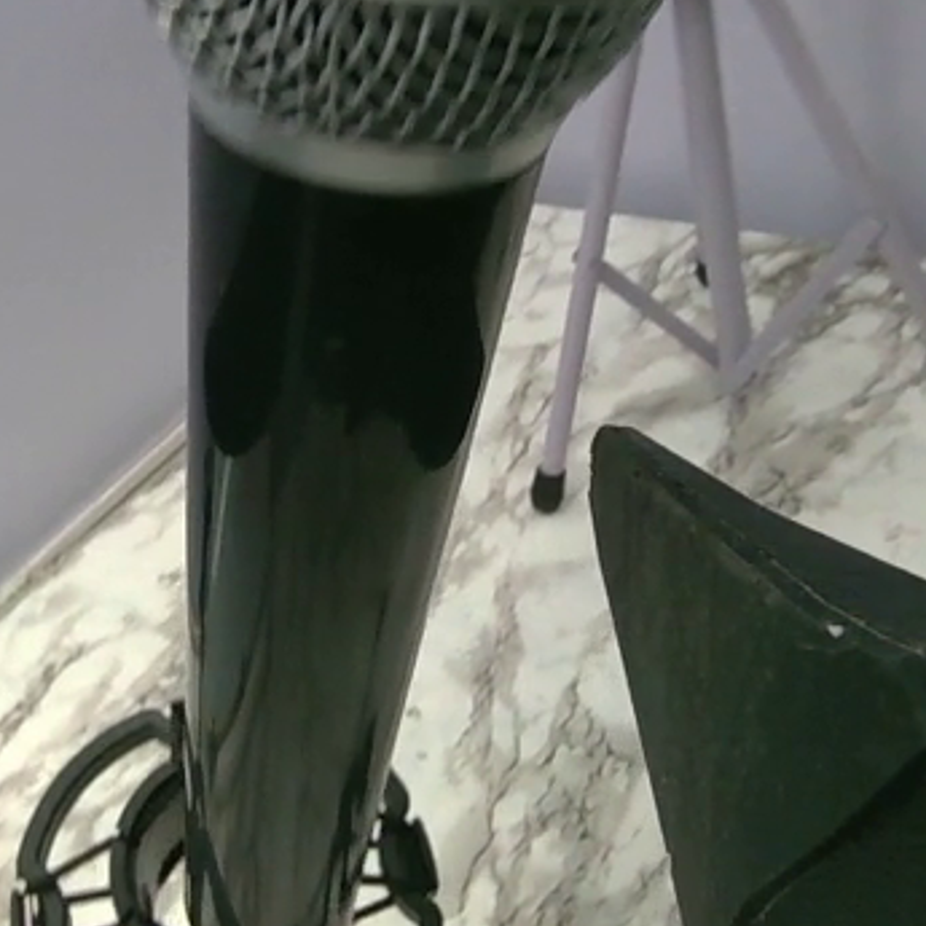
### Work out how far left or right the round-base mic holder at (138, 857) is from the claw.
Probably 3.5 cm left.

